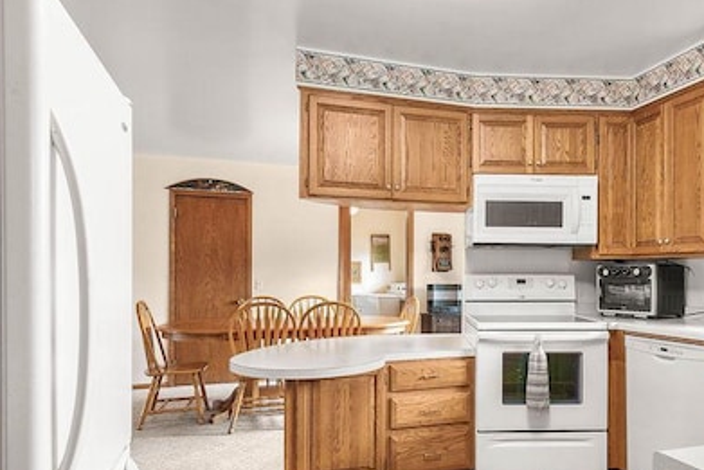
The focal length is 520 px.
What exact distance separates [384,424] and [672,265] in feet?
6.32

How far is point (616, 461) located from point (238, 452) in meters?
2.37

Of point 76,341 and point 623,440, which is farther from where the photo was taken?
point 623,440

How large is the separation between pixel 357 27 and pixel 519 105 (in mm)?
1127

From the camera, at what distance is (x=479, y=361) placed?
277 centimetres

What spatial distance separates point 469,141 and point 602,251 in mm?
1096

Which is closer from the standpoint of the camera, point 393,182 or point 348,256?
point 393,182

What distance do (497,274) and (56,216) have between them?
9.26 feet

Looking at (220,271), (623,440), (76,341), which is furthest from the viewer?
(220,271)

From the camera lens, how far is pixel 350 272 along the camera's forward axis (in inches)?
252

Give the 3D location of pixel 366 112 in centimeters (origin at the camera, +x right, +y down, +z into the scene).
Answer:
(11, -70, 312)

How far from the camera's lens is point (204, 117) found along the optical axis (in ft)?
15.5

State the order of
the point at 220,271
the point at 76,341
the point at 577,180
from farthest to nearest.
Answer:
the point at 220,271
the point at 577,180
the point at 76,341

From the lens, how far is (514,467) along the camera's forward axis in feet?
8.71

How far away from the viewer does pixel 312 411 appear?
264cm

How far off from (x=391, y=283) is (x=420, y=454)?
5.30 m

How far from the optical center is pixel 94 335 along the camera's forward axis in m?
1.03

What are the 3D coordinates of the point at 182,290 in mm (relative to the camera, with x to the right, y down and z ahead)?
(-1756, 623, 5916)

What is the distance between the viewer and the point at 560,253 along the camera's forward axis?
3.37m

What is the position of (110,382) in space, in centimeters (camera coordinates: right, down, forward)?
(-50, 32, 118)

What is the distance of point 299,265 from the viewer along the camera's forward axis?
6.21 m

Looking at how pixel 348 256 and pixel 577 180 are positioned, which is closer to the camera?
pixel 577 180

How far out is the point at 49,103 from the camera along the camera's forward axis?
879 millimetres
